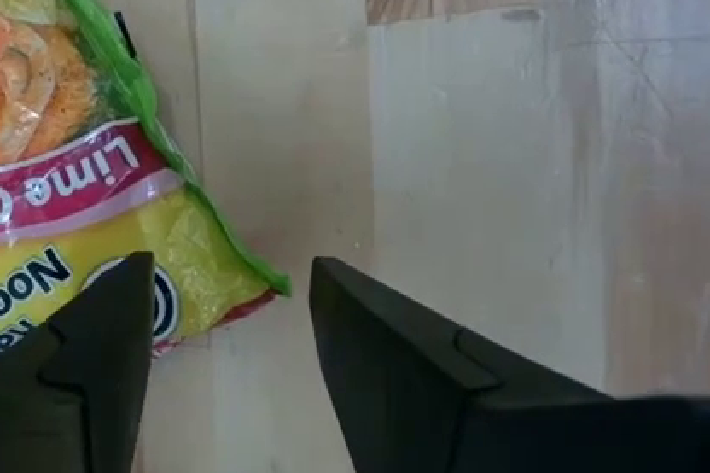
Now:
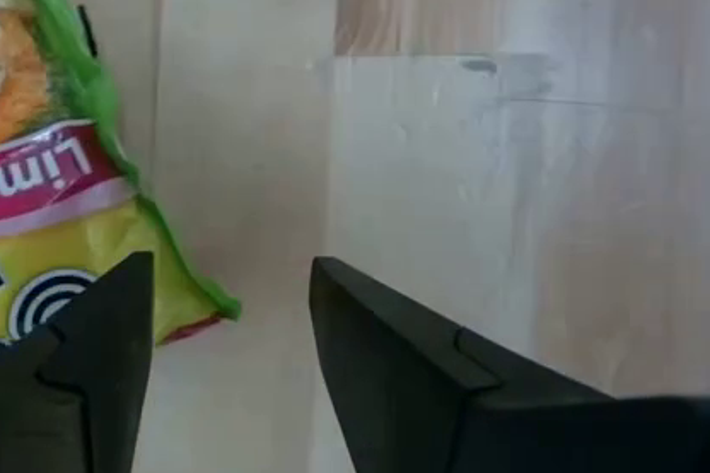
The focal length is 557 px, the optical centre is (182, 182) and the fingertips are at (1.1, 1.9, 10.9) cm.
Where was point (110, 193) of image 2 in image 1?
[158, 184]
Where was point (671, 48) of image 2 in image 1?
out of view
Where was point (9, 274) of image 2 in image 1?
[73, 266]
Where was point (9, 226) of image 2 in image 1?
[70, 222]
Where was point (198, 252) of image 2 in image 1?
[250, 232]
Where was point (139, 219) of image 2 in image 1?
[188, 206]
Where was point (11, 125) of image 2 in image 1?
[63, 130]
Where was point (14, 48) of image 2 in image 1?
[60, 60]
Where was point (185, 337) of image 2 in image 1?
[243, 315]
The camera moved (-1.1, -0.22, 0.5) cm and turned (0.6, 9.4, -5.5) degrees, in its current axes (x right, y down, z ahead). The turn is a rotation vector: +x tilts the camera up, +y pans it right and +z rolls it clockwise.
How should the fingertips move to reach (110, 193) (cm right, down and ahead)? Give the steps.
Match in image 1: (158, 184)
Lens distortion: small
With the camera's turn undone = (158, 184) rotated by (-0.6, -9.4, 5.5) degrees = (65, 183)
Disparity in x = 65 - 110 = -45 px
Pixels from centre = 65 - 182 = -117 px
Depth = (focal length * move right - pixels from centre * move ahead) / disparity = (557 * (-1.1) - (-117) * 0.5) / (-45) = (-612.7 - (-58.5)) / (-45) = -554.2 / (-45) = 12.3 cm
Right of the camera = (x - centre x) * depth / focal length = (110 - 182) * 12.3 / 557 = -1.6 cm
Down from the camera = (y - centre y) * depth / focal length = (193 - 182) * 12.3 / 557 = 0.2 cm
Offset = (right, down, depth) - fingertips = (-1.6, 0.2, 12.3) - (1.1, 1.9, 10.9) = (-2.7, -1.7, 1.4) cm
Is that point where the fingertips would close? no
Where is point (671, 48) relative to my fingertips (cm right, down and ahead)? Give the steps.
Match in image 1: out of view, so can't triangulate
Depth by eye: about 11.0 cm
Right of the camera: about 9.8 cm
Down from the camera: about -2.7 cm
Offset = (right, down, depth) - fingertips = (9.8, -2.7, 11.0) - (1.1, 1.9, 10.9) = (8.7, -4.6, 0.1) cm
Is that point where the fingertips would close? no
